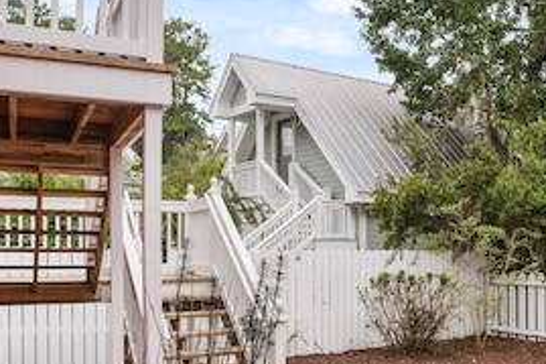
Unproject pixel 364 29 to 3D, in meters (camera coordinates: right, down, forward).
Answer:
(1.91, -3.09, 14.90)

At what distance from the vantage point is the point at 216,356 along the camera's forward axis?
3478mm

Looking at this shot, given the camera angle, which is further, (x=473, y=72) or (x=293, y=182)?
(x=293, y=182)

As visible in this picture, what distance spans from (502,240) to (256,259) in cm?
389

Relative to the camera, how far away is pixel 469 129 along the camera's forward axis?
16.5 metres

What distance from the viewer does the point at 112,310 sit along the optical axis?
5650 mm

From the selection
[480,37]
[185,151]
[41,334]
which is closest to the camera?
[41,334]

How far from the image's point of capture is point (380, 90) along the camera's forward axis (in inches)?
685

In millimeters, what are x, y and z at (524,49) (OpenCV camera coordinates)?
(4830, -2537, 13454)

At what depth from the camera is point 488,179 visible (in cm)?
1058

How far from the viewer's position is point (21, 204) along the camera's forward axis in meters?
7.61

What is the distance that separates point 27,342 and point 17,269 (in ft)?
4.01

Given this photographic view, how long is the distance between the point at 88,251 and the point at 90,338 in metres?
1.67

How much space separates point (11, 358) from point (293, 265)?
149 inches

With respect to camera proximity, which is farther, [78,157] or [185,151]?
[185,151]

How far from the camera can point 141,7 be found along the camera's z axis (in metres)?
5.03

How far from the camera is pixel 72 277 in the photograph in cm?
809

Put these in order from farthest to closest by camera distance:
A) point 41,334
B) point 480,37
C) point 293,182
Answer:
point 293,182 > point 480,37 > point 41,334

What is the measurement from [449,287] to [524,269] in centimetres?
144

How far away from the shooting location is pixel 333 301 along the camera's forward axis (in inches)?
407

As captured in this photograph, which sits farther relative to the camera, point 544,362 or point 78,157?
point 544,362

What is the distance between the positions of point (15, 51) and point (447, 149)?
40.2ft

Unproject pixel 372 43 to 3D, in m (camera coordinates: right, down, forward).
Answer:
(2.06, -2.78, 14.75)
